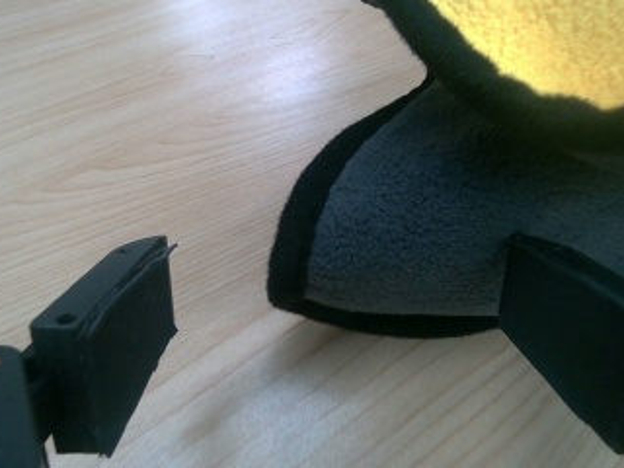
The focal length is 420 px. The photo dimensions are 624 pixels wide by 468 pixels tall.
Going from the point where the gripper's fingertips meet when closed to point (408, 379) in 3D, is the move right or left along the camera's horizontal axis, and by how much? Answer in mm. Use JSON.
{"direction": "right", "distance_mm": 27}

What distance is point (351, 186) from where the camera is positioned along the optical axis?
9.9 centimetres

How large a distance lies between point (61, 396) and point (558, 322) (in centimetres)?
8.8

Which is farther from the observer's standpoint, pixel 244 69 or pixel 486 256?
pixel 244 69

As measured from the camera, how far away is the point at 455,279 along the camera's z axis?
112mm

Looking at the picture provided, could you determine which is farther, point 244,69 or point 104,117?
point 244,69

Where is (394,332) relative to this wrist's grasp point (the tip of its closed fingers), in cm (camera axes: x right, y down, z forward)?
(2.3, 2.4, 2.5)

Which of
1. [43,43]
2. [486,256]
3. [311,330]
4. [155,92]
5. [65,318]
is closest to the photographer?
[65,318]

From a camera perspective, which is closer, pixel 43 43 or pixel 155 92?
pixel 155 92

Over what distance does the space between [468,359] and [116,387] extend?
11.1 centimetres

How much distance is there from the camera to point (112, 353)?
68 millimetres

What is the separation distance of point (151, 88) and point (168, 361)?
151mm

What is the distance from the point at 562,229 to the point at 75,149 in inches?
7.66

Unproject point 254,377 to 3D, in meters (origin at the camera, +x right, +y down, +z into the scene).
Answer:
(-0.018, 0.046, 0.134)

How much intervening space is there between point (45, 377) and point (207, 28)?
24.9cm

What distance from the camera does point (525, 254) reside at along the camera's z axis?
92 millimetres

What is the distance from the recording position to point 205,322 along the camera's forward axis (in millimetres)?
144

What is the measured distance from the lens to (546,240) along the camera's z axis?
9.5 cm

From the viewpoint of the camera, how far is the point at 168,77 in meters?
0.227

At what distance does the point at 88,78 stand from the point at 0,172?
0.241ft

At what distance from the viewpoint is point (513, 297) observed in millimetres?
97

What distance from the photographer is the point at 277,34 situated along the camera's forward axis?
0.842 ft

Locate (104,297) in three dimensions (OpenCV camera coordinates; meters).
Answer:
(-0.034, 0.011, 0.068)

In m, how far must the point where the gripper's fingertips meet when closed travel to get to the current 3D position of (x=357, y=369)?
0.044

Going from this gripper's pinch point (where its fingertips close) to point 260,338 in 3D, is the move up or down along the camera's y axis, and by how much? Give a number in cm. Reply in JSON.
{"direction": "down", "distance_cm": 2.8}

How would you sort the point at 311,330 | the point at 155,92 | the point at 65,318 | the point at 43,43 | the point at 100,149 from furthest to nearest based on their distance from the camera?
the point at 43,43
the point at 155,92
the point at 100,149
the point at 311,330
the point at 65,318

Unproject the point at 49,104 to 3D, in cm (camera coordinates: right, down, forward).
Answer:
(-13.5, -6.7, 21.0)
